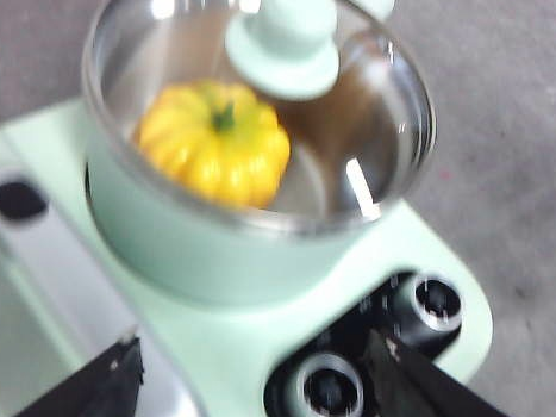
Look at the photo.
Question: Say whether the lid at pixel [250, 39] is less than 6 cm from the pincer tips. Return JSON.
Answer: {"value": false}

